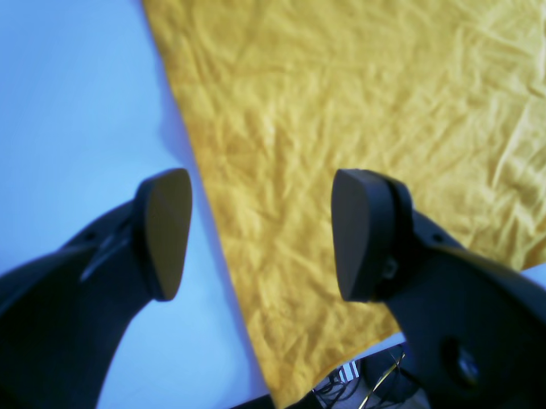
1. how much farther is the spot at <377, 73> compared to the spot at <23, 86>
A) 48 mm
B) 16 mm
C) 28 mm
A
2. What's the camera depth reading for the spot at <313, 149>?
A) 103 mm
B) 216 mm
B
3. Compute the norm of the vector from the spot at <313, 149> to the spot at <23, 86>.
A) 580 mm
B) 327 mm
C) 184 mm
D) 1031 mm
C
4. Which one's nearer, the spot at <409, 318> or the spot at <539, 241>?
A) the spot at <409, 318>
B) the spot at <539, 241>
A
5. What is the depth value of the spot at <238, 337>?
A) 61 mm
B) 198 mm
C) 110 mm
D) 358 mm
B
6. Camera distance of the spot at <259, 392>?
A) 35 mm
B) 63 mm
C) 112 mm
D) 200 mm
D
7. distance the spot at <259, 392> and the spot at <377, 73>
A) 492 mm
B) 115 mm
C) 238 mm
C
